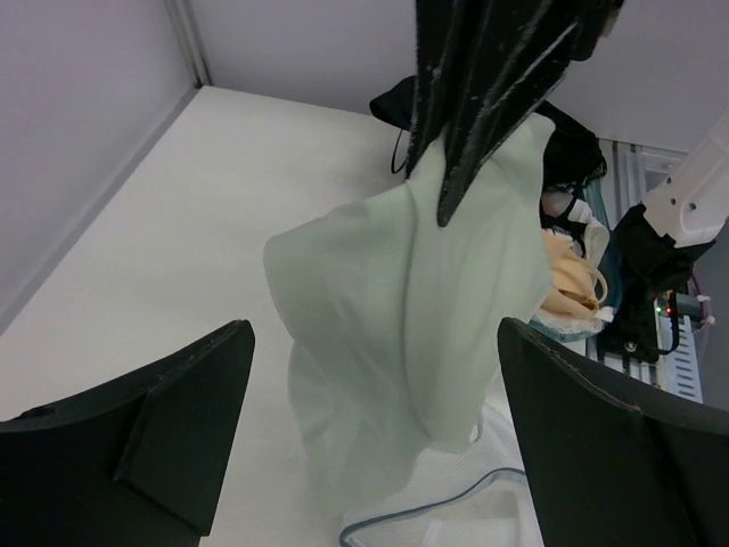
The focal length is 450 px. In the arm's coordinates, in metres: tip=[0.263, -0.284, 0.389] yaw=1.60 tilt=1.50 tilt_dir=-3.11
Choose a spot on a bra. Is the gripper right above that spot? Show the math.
Bra: at (410, 332)
Where the gripper would land: (373, 331)
Error right in the image ≈ 0.012 m
Error up in the image ≈ -0.002 m
Image right, in the arm's axes = (cos(yaw), sin(yaw)) = (cos(1.60), sin(1.60)) = (-0.029, 1.000)
Image up, in the arm's axes = (-sin(yaw), cos(yaw)) = (-1.000, -0.029)
Move = error right * image right + error up * image up = 0.012 * (-0.029, 1.000) + (-0.002) * (-1.000, -0.029) = (0.002, 0.012) m
New position = tip + move = (0.263, -0.284) + (0.002, 0.012) = (0.265, -0.272) m
Length of the move = sqrt(0.002^2 + 0.012^2) = 0.012 m
Lined up (within 0.02 m)? 0.012 < 0.02, so yes
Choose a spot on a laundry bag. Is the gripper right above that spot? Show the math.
Laundry bag: at (456, 514)
Where the gripper would land: (373, 331)
Error right in the image ≈ 0.068 m
Error up in the image ≈ -0.008 m
Image right, in the arm's axes = (cos(yaw), sin(yaw)) = (cos(1.60), sin(1.60)) = (-0.029, 1.000)
Image up, in the arm's axes = (-sin(yaw), cos(yaw)) = (-1.000, -0.029)
Move = error right * image right + error up * image up = 0.068 * (-0.029, 1.000) + (-0.008) * (-1.000, -0.029) = (0.006, 0.068) m
New position = tip + move = (0.263, -0.284) + (0.006, 0.068) = (0.269, -0.216) m
Length of the move = sqrt(0.006^2 + 0.068^2) = 0.068 m
Lined up (within 0.02 m)? 0.068 >= 0.02, so no
